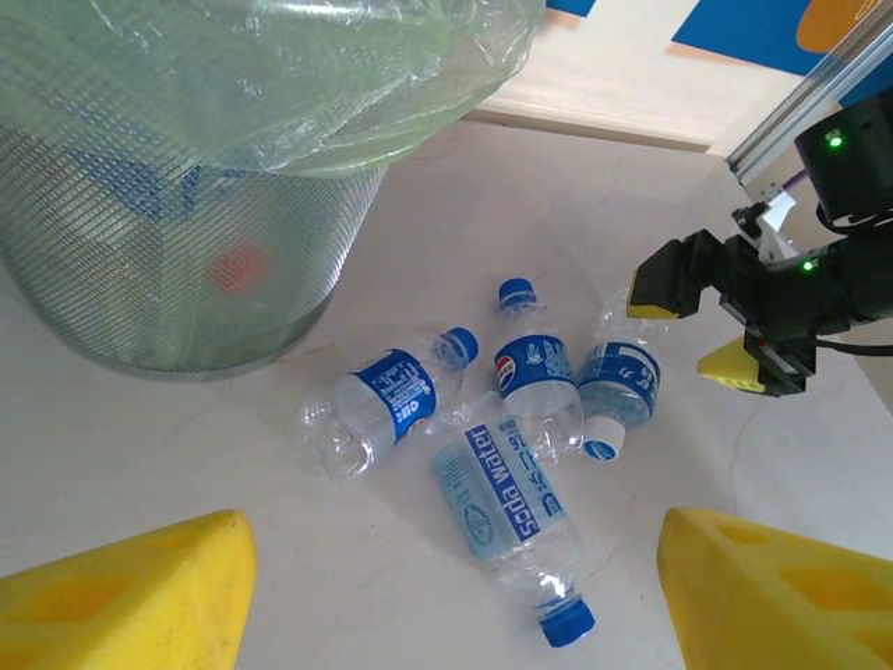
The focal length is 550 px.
If the photo were cut vertically halfway between the bottle @ <357, 418> and the blue cap @ <572, 621>, would the bottle @ <357, 418> be on the right or left piece? Format: JSON
Answer:
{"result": "left"}
When sorting by increasing size, is it an error if the bottle @ <357, 418> comes later than the blue cap @ <572, 621>? Format: JSON
Answer:
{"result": "no"}
If this photo were printed on thin paper and viewed through the back against a light, would the blue cap @ <572, 621> appear to the right or left of the bottle @ <357, 418>? Format: JSON
Answer:
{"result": "left"}
If the robot must push one through a tight opening, which is the riskier choice, the blue cap @ <572, 621> or the bottle @ <357, 418>? Format: JSON
Answer:
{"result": "the bottle"}
